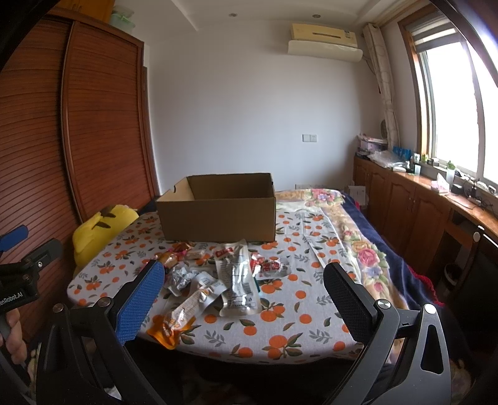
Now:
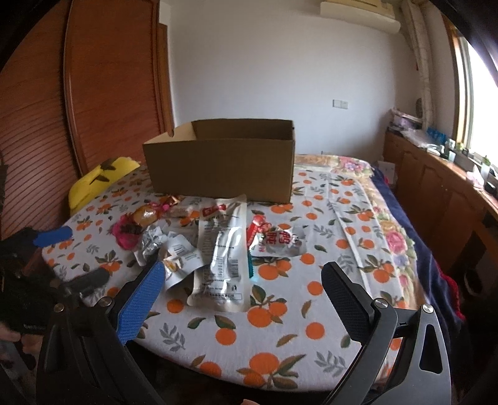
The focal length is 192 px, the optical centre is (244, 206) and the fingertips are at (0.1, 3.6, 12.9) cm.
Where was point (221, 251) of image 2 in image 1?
[237, 279]
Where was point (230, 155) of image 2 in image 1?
[229, 211]
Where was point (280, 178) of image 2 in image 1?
[266, 224]
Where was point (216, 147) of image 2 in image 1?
[218, 206]
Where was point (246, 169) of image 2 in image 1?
[241, 220]
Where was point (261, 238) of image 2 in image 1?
[259, 268]
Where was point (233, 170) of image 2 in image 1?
[231, 221]
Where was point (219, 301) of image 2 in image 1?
[242, 309]
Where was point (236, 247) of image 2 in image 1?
[246, 275]
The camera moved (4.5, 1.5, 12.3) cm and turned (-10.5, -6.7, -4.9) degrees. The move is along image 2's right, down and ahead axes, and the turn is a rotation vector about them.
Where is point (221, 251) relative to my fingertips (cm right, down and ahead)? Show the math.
Match in image 1: (237, 279)
Lens distortion: small
Without the rotation = (237, 279) rotated by (10.5, 6.7, 4.9) degrees = (255, 241)
Parallax in x = 255 - 221 = 34 px
Pixels from centre = 255 - 244 = 11 px
Depth = (focal length * move right - pixels from centre * move ahead) / parallax = (192 * 4.5 - 11 * 12.3) / 34 = (864 - 135.3) / 34 = 728.7 / 34 = 21.4 cm
Right of the camera: about -2.6 cm
Down from the camera: about 5.2 cm
From the fingertips = (right, down, depth) - fingertips = (-2.6, 5.2, 21.4) - (0.1, 3.6, 12.9) = (-2.7, 1.6, 8.5) cm
Between the fingers? no
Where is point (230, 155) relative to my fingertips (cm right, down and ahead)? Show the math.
Match in image 1: (229, 211)
Lens distortion: small
Without the rotation = (229, 211) rotated by (10.5, 6.7, 4.9) degrees = (253, 175)
Parallax in x = 253 - 230 = 23 px
Pixels from centre = 253 - 244 = 9 px
Depth = (focal length * move right - pixels from centre * move ahead) / parallax = (192 * 4.5 - 9 * 12.3) / 23 = (864 - 110.7) / 23 = 753.3 / 23 = 32.8 cm
Right of the camera = (x - centre x) * depth / focal length = (230 - 244) * 32.8 / 192 = -2.4 cm
Down from the camera = (y - centre y) * depth / focal length = (155 - 206) * 32.8 / 192 = -8.7 cm
From the fingertips = (right, down, depth) - fingertips = (-2.4, -8.7, 32.8) - (0.1, 3.6, 12.9) = (-2.5, -12.3, 19.9) cm
Between the fingers? no
